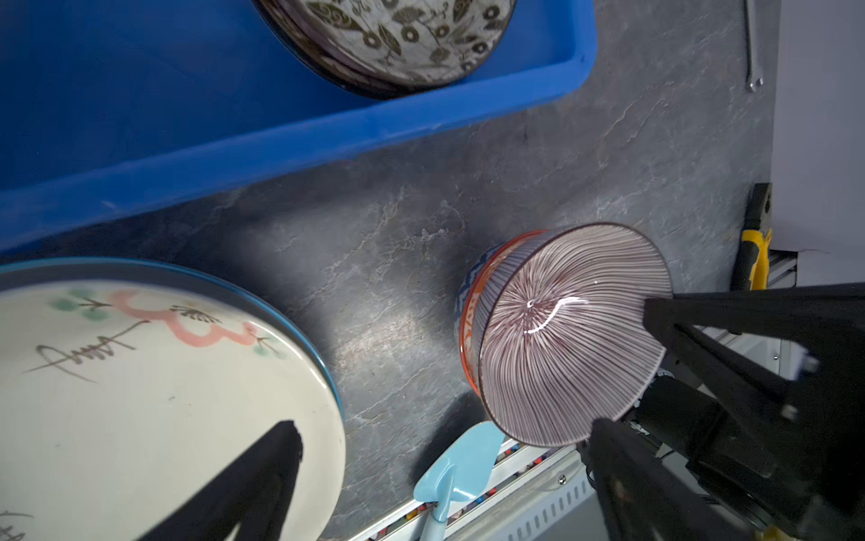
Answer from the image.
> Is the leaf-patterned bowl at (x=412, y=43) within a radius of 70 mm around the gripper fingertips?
No
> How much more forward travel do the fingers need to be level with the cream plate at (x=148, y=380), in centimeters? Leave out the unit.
5.0
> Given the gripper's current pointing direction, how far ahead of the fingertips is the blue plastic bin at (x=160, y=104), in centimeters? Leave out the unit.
11.3
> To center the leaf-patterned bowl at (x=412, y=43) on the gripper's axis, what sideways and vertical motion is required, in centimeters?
left by 1.0 / up by 11.1
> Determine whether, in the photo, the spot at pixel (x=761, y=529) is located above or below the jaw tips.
Below
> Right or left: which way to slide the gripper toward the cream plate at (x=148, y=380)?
left
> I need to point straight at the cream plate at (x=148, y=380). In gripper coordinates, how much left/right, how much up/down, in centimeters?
left by 14.1 / down by 2.6
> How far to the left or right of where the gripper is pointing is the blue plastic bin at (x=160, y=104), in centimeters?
left by 13.9
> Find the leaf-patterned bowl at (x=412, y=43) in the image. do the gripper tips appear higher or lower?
Lower
